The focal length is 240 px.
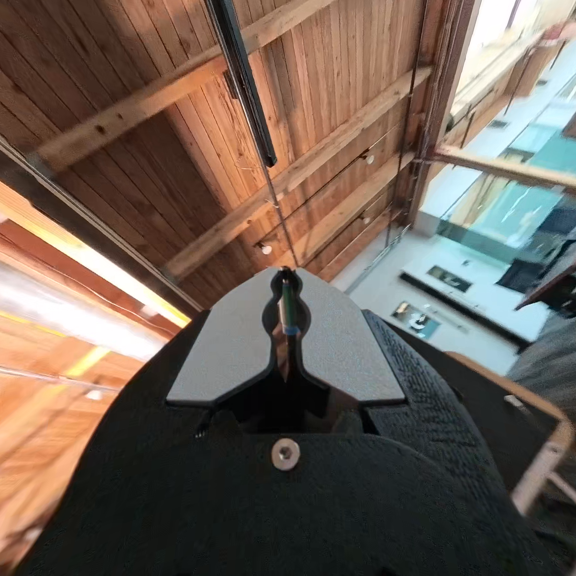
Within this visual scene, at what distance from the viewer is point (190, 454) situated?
0.049m

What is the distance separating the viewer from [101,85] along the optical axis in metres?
1.582

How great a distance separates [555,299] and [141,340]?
144.21 inches

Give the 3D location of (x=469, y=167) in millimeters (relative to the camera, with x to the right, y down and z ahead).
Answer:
(3028, -2013, 4028)

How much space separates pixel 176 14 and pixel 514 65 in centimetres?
580.6

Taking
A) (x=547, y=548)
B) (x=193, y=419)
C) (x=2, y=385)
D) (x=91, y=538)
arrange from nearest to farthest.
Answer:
(x=91, y=538) → (x=193, y=419) → (x=547, y=548) → (x=2, y=385)

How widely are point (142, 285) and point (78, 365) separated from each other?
1.426 meters

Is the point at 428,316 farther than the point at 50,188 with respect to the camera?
Yes

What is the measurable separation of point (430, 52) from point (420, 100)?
604 mm

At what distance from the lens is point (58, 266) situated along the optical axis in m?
1.945

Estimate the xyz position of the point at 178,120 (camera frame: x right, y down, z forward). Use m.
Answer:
(-0.890, -1.361, 1.966)

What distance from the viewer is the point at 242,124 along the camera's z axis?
92.00 inches

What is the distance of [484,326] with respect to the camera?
439.4 cm

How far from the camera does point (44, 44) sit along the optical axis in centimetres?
135.6

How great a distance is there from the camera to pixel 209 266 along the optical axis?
3.014 metres

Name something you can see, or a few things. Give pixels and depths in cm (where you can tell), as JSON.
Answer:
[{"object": "wood-edged panel", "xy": [545, 436], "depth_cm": 41.7}, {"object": "HDMI cable plug", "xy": [287, 299]}]

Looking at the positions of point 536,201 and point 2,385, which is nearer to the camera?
point 2,385

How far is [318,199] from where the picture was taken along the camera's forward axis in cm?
371.8
